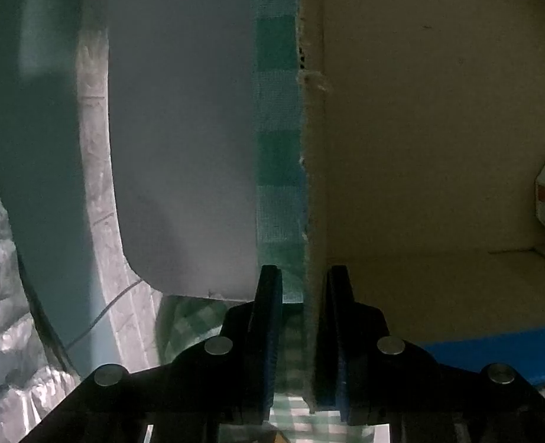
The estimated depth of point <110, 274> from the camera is 60.9cm.
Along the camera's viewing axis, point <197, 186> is 19.0cm out.
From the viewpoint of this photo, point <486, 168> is 15.9cm away.
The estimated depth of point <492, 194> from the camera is 16.2cm.
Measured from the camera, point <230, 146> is 18.1cm away.
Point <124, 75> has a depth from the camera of 18.0cm.
